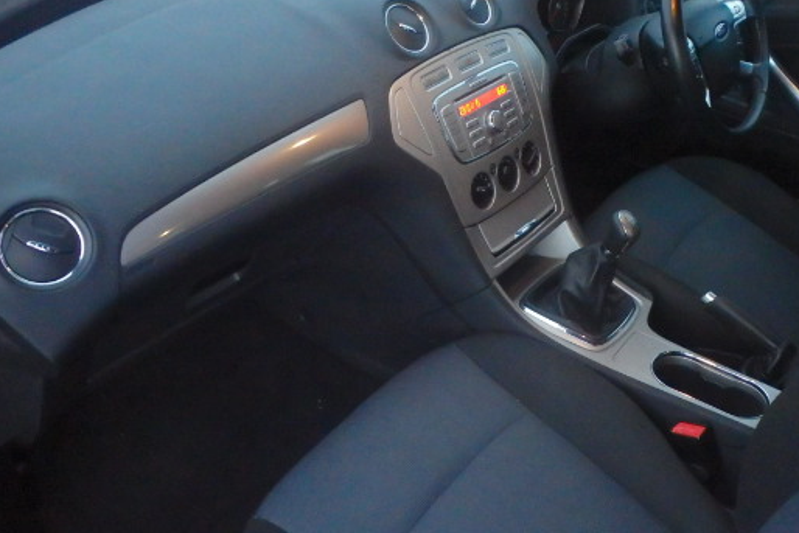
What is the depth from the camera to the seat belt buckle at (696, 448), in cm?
109.1
